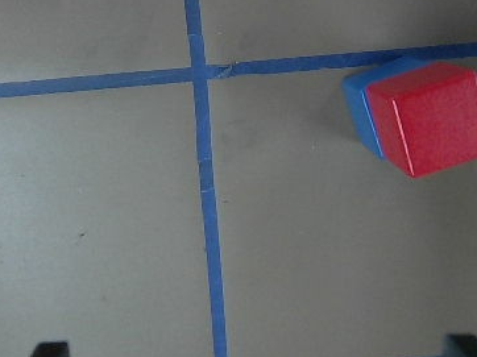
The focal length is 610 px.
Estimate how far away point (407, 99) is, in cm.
33.2
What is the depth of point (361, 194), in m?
0.445
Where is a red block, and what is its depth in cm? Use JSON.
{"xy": [428, 111], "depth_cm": 33.4}
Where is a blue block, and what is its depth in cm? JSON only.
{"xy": [355, 84], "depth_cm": 39.8}
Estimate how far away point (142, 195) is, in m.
0.439
